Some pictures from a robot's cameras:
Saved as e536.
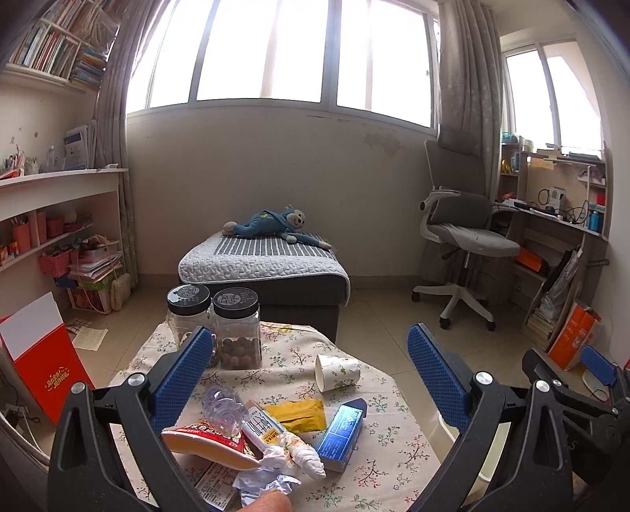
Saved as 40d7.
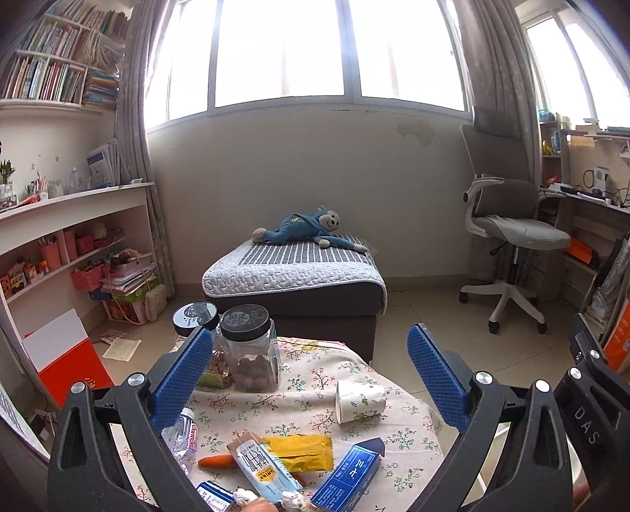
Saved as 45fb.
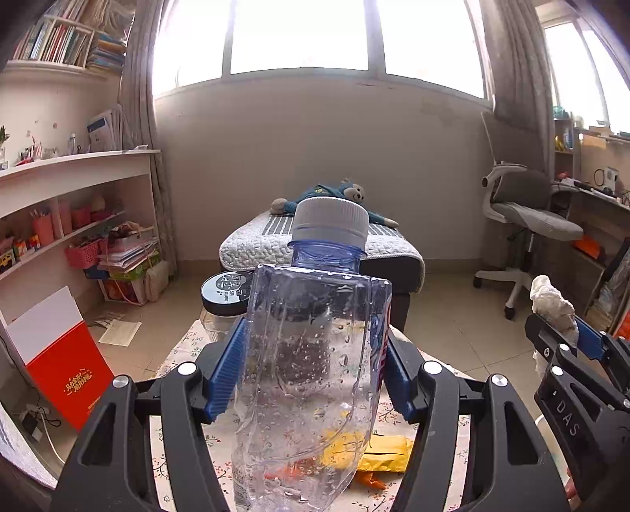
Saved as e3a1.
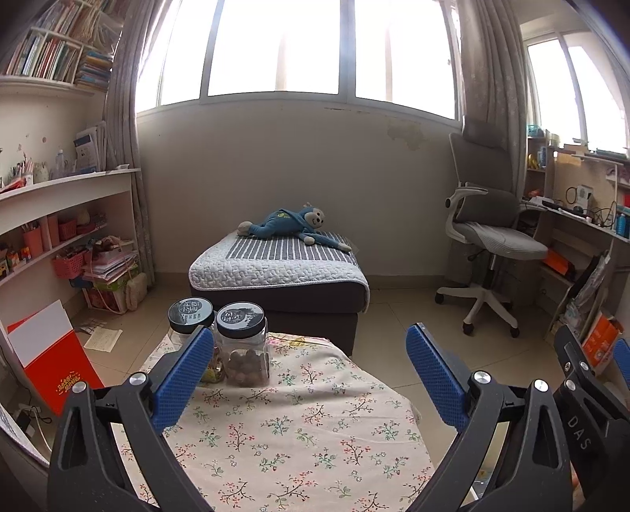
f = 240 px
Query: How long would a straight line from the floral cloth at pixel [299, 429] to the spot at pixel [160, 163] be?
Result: 55.1 inches
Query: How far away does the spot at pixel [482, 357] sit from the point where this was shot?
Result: 32.2 inches
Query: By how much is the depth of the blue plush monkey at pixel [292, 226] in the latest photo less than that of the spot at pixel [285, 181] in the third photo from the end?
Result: 8.0 inches
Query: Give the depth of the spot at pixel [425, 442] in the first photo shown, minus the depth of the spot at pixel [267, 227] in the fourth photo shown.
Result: -26.5 inches
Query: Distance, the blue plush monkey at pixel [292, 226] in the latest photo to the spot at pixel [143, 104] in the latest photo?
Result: 49.1 inches
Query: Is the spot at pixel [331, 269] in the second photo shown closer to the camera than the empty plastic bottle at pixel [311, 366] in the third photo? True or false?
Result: false
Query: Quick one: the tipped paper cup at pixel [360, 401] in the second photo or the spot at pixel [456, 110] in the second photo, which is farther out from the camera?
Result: the spot at pixel [456, 110] in the second photo
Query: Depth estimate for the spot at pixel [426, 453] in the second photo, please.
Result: 10.3 inches
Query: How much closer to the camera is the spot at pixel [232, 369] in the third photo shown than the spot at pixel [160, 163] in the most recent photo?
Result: 40.0 inches
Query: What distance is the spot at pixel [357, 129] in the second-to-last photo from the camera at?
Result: 41.2 inches
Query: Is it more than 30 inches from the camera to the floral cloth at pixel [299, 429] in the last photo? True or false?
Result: false
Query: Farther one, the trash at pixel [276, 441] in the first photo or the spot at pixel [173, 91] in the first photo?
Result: the spot at pixel [173, 91] in the first photo
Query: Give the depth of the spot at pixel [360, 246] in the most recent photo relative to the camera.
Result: 53.5 inches
